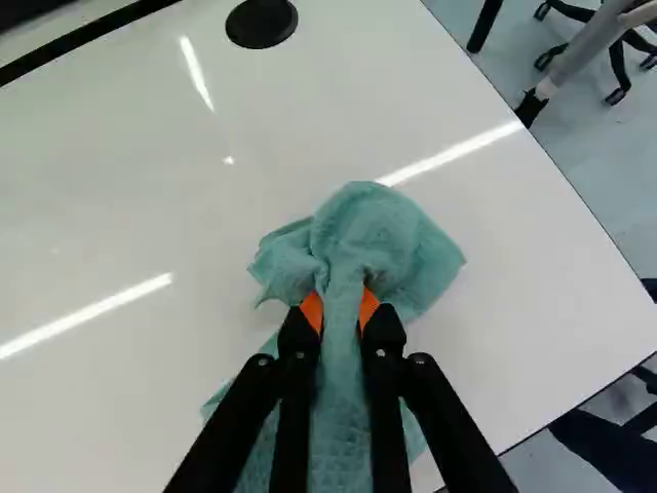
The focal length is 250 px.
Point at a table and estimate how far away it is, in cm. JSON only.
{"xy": [133, 217], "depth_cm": 23.9}
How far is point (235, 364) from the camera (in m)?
0.20
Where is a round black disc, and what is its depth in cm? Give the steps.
Pixel: (261, 23)
Endpoints: (225, 24), (297, 24)
Size in pixels = 297 - 225 = 72 px
Actual size ≈ 9.0 cm
Distance = focal length · actual size / size in pixels = 250 · 9.0 / 72 = 31.2 cm
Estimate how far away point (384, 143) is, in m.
0.25
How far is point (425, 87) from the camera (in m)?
0.27
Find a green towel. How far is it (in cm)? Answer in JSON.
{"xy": [382, 227], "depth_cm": 14.8}
